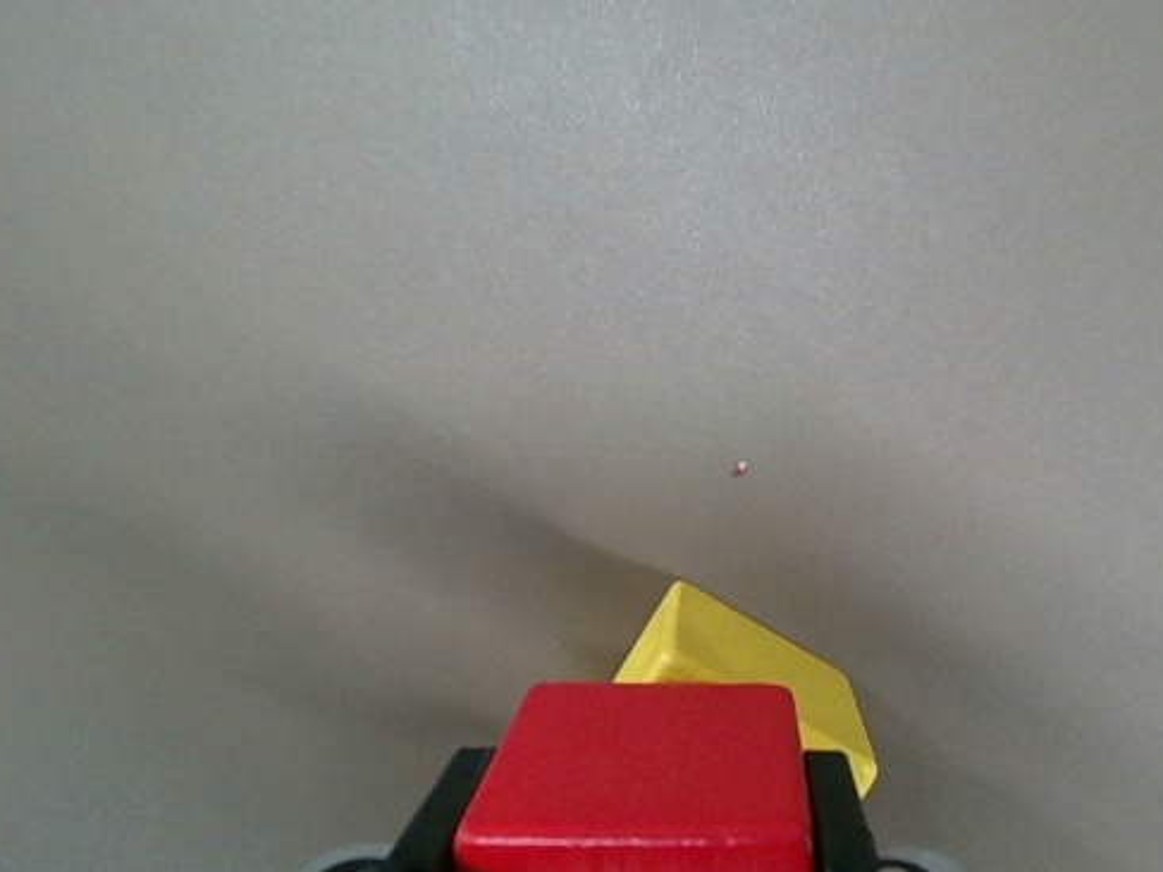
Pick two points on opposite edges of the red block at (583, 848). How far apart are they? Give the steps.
Physical size ≈ 4.8 cm
Opposite edges: (454, 848), (810, 848)
Size in pixels = 810 − 454 = 356 px
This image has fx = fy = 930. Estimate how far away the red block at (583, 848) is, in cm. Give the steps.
Depth = focal length × physical size / size in pixels = 930 × 4.8 / 356 = 12.5 cm
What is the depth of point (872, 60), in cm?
20.4
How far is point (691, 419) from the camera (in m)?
0.216
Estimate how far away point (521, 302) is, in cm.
21.3
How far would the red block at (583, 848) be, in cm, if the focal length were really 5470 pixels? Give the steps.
Depth = focal length × physical size / size in pixels = 5470 × 4.8 / 356 = 73.8 cm
